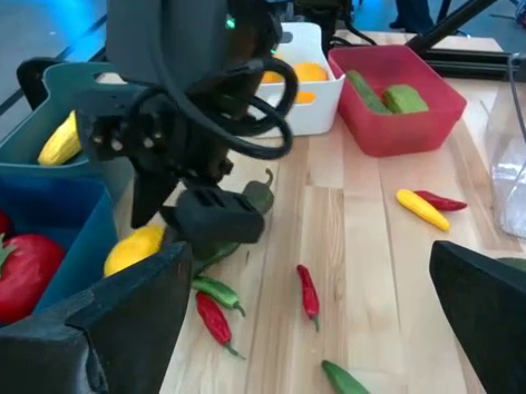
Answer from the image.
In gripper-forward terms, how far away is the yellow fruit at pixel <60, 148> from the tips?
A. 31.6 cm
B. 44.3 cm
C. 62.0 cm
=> A
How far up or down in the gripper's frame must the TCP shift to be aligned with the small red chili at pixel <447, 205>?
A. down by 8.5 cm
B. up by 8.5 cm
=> A
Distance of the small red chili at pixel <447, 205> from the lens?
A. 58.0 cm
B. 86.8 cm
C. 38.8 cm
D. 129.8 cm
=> C
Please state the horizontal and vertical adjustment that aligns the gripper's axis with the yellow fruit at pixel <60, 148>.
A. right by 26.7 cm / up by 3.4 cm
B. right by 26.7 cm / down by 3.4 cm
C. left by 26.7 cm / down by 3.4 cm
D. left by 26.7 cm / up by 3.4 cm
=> C
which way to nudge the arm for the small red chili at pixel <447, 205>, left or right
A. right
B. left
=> A
